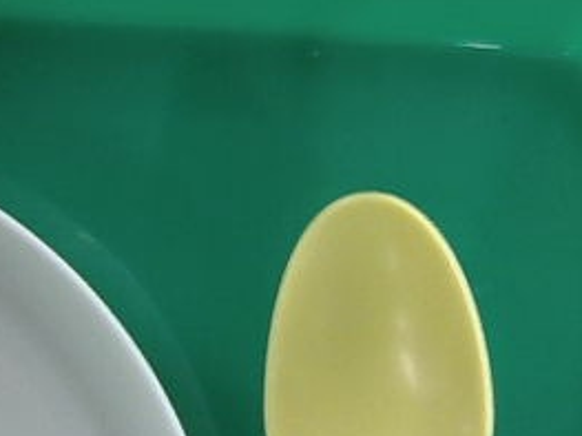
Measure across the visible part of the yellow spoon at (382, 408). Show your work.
True span: about 3.4 cm
Opposite edges: (264, 408), (492, 408)
Span in the image = 492 - 264 = 228 px
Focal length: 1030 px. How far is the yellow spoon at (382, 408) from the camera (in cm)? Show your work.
Distance from the camera = focal length * true span / span in the image = 1030 * 3.4 / 228 = 15.4 cm
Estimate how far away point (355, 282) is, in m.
0.158
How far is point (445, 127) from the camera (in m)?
0.203
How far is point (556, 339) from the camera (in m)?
0.200
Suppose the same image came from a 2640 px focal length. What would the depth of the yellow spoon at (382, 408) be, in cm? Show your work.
Distance from the camera = focal length * true span / span in the image = 2640 * 3.4 / 228 = 39.4 cm
